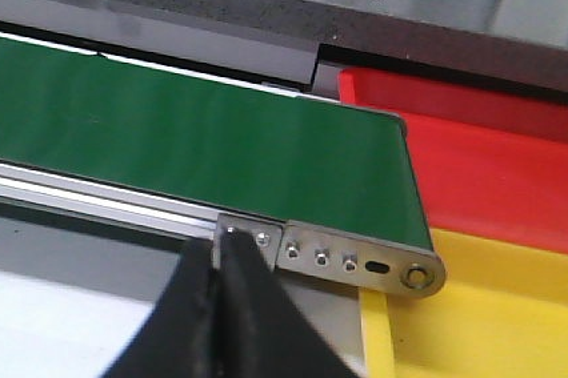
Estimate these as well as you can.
Query: Estimate how much forward motion is left before the fingertips draw even with the yellow tray located at column 511, row 337. Report lengths in millimetres. Roughly is fine. Answer in a sentence.
Result: Along the gripper's pointing direction, the yellow tray located at column 511, row 337 lies ahead of the fingertips by 208 mm.
Query: With respect to the gripper, is the yellow tray located at column 511, row 337 located on the left or on the right? Answer in a sentence.
Result: The yellow tray located at column 511, row 337 lies to the gripper's right.
Query: Determine, in the wrist camera frame, whether the TCP must shift up or down to point straight at the yellow tray located at column 511, row 337. Answer in a sentence.
Result: The gripper, to aim squarely at the yellow tray located at column 511, row 337, must move in the image down.
